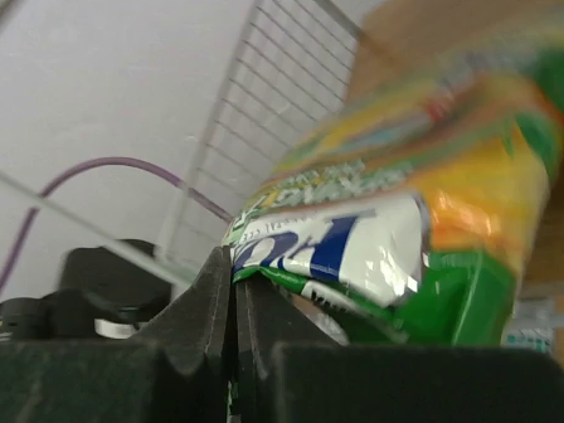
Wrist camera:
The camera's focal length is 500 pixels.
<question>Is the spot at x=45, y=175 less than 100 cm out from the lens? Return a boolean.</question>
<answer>True</answer>
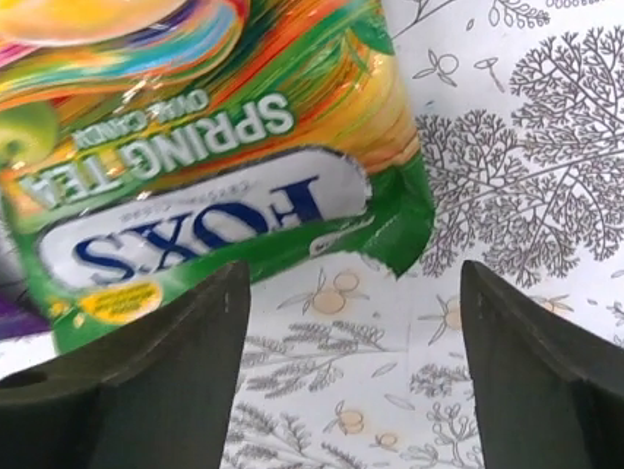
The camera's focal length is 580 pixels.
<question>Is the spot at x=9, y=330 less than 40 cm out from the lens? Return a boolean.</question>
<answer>True</answer>
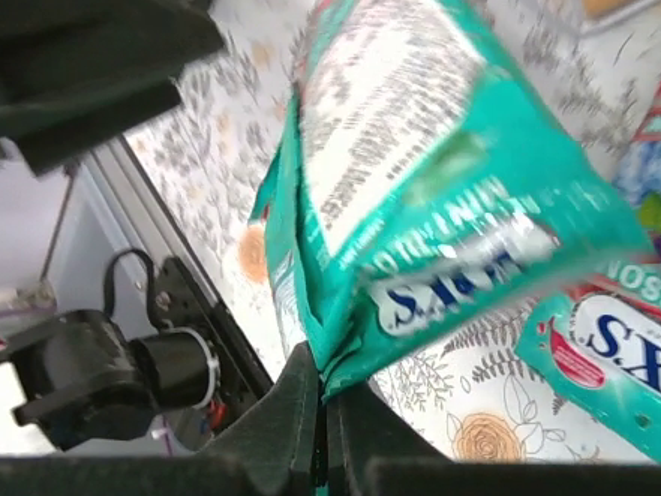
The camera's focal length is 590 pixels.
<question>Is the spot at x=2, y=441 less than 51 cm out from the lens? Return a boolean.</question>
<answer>True</answer>
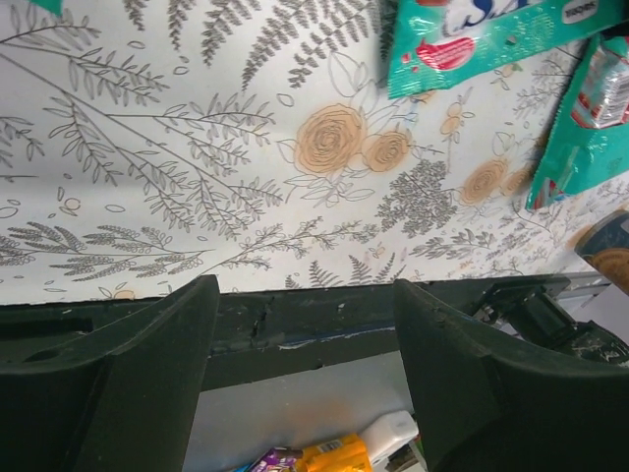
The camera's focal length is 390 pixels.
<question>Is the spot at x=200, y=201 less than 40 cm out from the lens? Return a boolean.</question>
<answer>True</answer>
